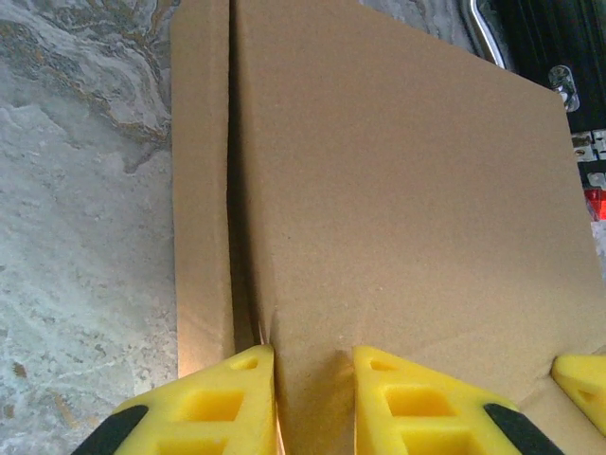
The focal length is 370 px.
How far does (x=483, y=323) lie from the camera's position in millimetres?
143

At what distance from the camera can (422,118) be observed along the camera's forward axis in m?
0.133

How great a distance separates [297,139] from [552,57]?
224mm

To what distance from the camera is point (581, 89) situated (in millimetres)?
239

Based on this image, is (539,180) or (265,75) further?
(539,180)

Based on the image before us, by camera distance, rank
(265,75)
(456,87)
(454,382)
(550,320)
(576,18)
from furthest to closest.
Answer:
(576,18) → (550,320) → (456,87) → (265,75) → (454,382)

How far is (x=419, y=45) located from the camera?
0.137 metres

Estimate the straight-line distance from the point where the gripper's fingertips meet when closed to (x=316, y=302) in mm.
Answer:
16

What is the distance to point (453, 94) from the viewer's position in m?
0.145

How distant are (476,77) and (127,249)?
15.2 centimetres

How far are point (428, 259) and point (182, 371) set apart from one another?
9.1 cm

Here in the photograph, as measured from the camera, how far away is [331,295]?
100 mm

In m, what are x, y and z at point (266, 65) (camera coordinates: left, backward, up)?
(0.011, -0.099, 0.043)

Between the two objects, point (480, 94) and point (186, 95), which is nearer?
point (186, 95)

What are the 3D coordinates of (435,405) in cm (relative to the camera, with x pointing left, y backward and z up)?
(-2.4, -6.9, -3.3)

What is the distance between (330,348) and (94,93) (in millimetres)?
99

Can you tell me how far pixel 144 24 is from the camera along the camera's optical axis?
115 millimetres

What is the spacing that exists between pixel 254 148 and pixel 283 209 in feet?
0.057

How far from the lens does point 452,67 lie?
0.147 metres

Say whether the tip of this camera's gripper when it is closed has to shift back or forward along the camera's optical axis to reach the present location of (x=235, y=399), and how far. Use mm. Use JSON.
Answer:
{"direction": "back", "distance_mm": 23}

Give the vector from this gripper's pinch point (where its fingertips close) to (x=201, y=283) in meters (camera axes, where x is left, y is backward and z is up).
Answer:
(0.031, -0.011, 0.019)

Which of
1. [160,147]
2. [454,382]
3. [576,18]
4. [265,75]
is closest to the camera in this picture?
[454,382]

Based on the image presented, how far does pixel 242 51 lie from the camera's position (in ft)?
0.317

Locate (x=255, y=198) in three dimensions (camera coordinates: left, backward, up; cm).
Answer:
(1.3, -9.5, 0.8)

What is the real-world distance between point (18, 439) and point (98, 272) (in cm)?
4.8

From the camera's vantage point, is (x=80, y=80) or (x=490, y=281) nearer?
(x=80, y=80)

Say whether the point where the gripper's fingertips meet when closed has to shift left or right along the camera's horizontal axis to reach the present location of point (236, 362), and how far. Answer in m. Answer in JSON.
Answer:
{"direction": "left", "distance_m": 0.017}
